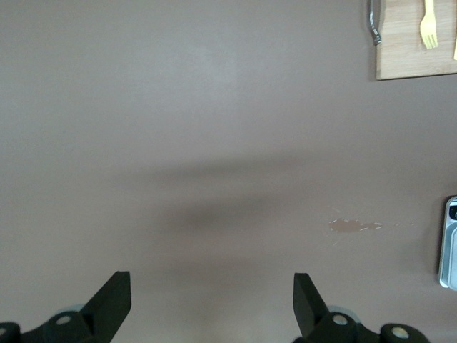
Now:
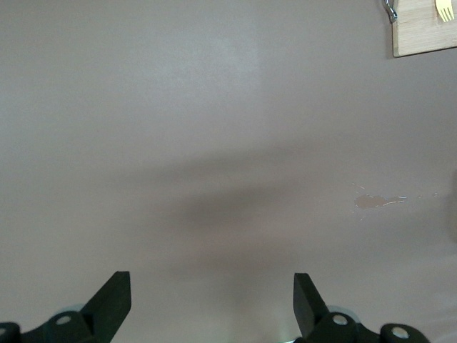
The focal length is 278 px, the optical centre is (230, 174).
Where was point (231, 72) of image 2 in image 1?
[208, 82]
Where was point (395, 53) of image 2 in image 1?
[378, 76]
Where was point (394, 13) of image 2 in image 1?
[378, 36]
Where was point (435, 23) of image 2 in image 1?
[419, 50]
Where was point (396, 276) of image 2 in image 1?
[368, 305]
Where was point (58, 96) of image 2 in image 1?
[24, 92]
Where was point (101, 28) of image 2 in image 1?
[74, 25]
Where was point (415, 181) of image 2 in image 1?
[393, 208]
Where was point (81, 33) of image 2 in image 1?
[53, 29]
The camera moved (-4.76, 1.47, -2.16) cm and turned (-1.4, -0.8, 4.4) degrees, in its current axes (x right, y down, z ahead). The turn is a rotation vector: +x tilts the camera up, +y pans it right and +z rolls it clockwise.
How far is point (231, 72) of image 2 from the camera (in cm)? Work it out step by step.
In image 1: (208, 82)
Lens distortion: small
With the camera's turn undone = (208, 82) rotated by (1.4, 0.8, -4.4) degrees = (204, 76)
Shift in x = 204 − 231 = -27 px
Pixels from centre = 204 − 230 = -26 px
Depth = (focal length × move right − pixels from centre × move ahead) ÷ shift = (278 × (-4.76) − (-26) × (-2.16)) ÷ (-27) = (-1323.28 − 56.16) ÷ (-27) = -1379.44 ÷ (-27) = 51.1 cm
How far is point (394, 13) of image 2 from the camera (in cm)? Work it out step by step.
In image 1: (378, 36)
Lens distortion: small
With the camera's turn undone = (378, 36) rotated by (1.4, 0.8, -4.4) degrees = (373, 15)
Shift in x = 373 − 394 = -21 px
Pixels from centre = 373 − 230 = 143 px
Depth = (focal length × move right − pixels from centre × move ahead) ÷ shift = (278 × (-4.76) − 143 × (-2.16)) ÷ (-21) = (-1323.28 − (-308.88)) ÷ (-21) = -1014.4 ÷ (-21) = 48.3 cm
